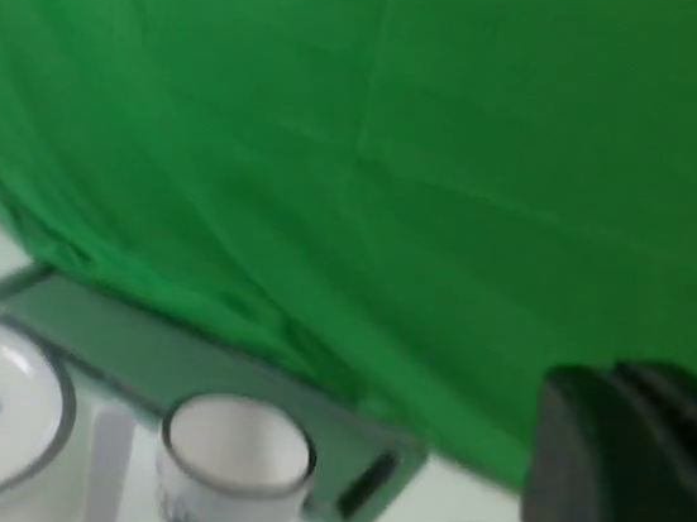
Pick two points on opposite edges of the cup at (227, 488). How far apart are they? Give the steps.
True size ≈ 7.2 cm
Endpoints: (158, 488), (310, 488)
Size in pixels = 310 − 158 = 152 px
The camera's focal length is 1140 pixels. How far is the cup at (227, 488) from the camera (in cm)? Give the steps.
Distance from the camera = focal length × true size ÷ size in pixels = 1140 × 7.2 ÷ 152 = 54.0 cm
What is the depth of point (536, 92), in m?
0.633
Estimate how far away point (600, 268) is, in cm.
63.5
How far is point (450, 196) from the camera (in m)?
0.674
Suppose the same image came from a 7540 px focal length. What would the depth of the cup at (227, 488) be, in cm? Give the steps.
Distance from the camera = focal length × true size ÷ size in pixels = 7540 × 7.2 ÷ 152 = 357.2 cm
